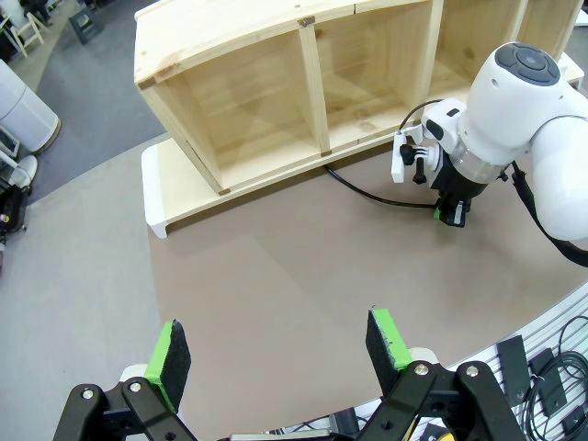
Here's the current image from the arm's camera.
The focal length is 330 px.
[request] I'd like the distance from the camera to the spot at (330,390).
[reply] 0.479 meters
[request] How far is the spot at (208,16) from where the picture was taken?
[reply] 0.358 meters
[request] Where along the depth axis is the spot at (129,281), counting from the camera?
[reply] 1.434 meters
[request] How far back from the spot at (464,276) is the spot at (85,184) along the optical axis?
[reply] 1.217 meters
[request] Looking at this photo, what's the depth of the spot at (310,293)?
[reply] 0.546 meters
